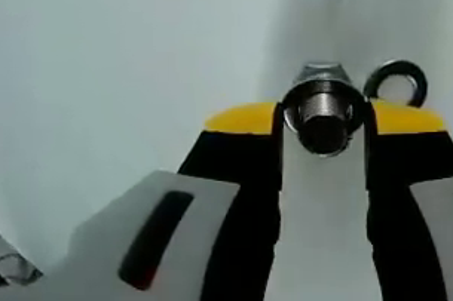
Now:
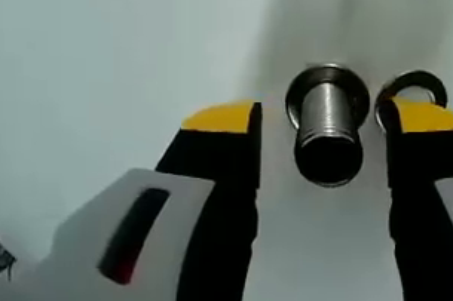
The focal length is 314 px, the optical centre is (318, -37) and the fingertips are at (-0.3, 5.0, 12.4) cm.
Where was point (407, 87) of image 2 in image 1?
[390, 76]
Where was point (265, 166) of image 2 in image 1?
[285, 167]
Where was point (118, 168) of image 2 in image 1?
[142, 175]
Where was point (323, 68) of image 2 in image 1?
[320, 81]
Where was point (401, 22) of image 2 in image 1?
[381, 21]
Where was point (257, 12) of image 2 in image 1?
[257, 22]
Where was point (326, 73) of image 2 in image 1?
[323, 85]
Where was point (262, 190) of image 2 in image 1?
[283, 191]
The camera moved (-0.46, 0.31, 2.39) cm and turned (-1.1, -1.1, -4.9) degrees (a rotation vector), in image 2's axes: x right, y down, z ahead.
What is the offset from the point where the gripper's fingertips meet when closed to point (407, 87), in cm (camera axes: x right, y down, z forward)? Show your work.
In image 1: (390, 76)
Lens distortion: too large to triangulate
Depth ≈ 13.9 cm
Right of the camera ≈ 4.3 cm
Down from the camera ≈ 6.0 cm
Offset = (right, down, depth) - fingertips = (4.3, 6.0, 13.9) - (-0.3, 5.0, 12.4) = (4.6, 1.0, 1.5) cm
Would closing now pinch that exact spot? maybe
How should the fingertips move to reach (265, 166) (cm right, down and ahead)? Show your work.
In image 1: (285, 167)
Lens distortion: too large to triangulate
Depth ≈ 13.5 cm
Right of the camera ≈ -2.7 cm
Down from the camera ≈ 10.4 cm
Offset = (right, down, depth) - fingertips = (-2.7, 10.4, 13.5) - (-0.3, 5.0, 12.4) = (-2.4, 5.4, 1.1) cm
Would closing now pinch that exact spot? no
